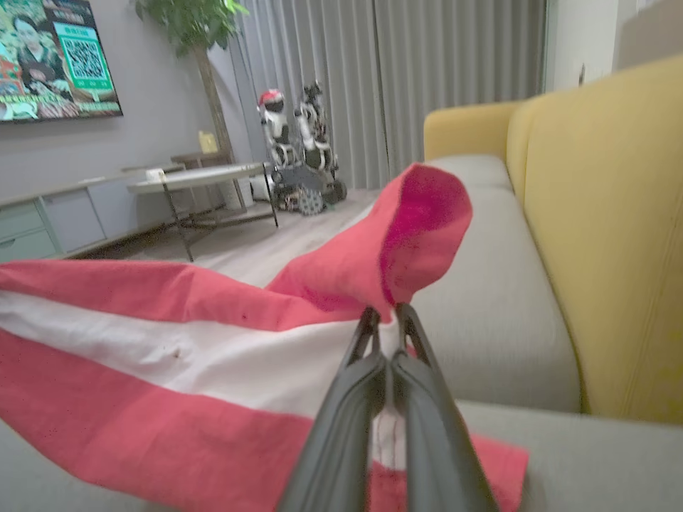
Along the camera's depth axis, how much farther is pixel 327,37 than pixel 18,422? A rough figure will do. Around 11 feet deeper.
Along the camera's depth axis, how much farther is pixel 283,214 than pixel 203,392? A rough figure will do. Around 9 feet deeper.
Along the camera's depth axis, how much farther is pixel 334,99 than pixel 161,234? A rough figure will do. Around 2 feet deeper.
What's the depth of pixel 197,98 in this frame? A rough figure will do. It's roughly 11 feet from the lens.
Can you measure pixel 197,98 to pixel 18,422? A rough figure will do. Straight line: 12 feet.
